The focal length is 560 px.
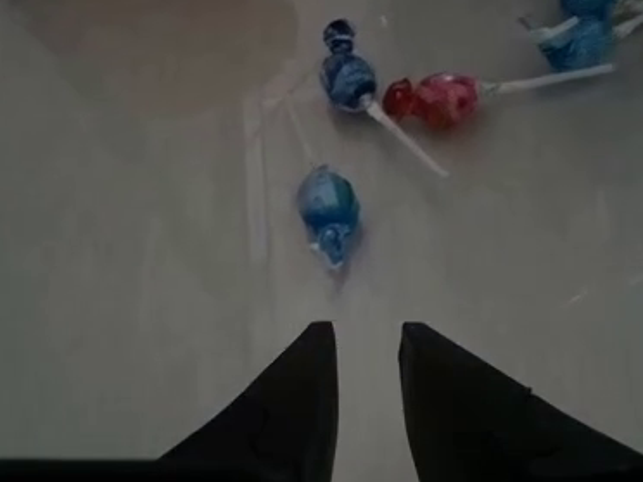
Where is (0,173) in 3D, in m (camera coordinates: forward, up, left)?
(0.239, 0.029, 0.137)

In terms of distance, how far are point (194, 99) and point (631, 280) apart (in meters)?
0.18

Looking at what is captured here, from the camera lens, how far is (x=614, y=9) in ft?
0.74

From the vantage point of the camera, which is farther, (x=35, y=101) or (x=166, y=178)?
(x=35, y=101)

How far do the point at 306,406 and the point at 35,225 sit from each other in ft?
0.61

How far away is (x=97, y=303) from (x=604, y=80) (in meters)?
0.20

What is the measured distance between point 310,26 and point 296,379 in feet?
0.71

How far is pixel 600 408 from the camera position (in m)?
0.15

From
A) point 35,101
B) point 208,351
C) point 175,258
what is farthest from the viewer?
point 35,101

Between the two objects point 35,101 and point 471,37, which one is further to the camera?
point 35,101

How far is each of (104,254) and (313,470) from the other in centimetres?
16.3

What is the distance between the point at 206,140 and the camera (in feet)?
0.75

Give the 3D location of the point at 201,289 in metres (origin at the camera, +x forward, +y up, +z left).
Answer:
(0.188, -0.016, 0.040)

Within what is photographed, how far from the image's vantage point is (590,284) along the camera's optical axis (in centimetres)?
16.6

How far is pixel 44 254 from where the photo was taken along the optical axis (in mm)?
208

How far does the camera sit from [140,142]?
23.5 cm

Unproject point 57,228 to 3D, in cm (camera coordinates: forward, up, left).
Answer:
(21.5, 0.5, 10.1)

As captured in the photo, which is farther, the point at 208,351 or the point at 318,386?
the point at 208,351

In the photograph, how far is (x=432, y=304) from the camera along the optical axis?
0.560 ft

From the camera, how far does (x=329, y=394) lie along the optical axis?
7.6 cm

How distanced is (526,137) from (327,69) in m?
0.08

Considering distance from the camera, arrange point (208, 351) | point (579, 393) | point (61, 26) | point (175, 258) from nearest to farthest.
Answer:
point (579, 393)
point (208, 351)
point (175, 258)
point (61, 26)

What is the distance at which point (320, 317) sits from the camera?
0.17m
